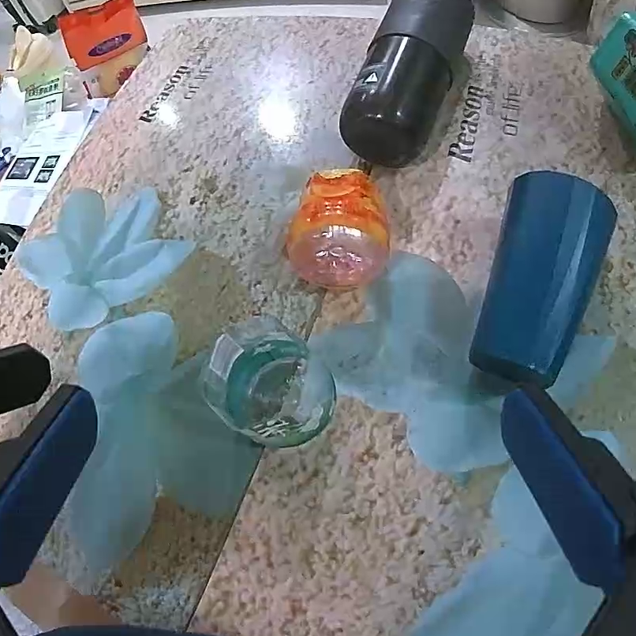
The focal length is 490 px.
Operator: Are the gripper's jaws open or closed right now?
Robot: The gripper is open, with its jaws spread apart.
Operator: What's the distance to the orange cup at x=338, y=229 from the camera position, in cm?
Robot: 28.1 cm.
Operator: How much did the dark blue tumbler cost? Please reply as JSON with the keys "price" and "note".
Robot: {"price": null, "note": "The photo can't show what the tumbler cost."}
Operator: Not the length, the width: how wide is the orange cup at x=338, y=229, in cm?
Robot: 6.2 cm.
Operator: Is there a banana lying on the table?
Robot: No, there is no banana on the table.
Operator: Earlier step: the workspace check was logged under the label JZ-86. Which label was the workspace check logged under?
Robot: It was JZ-86.
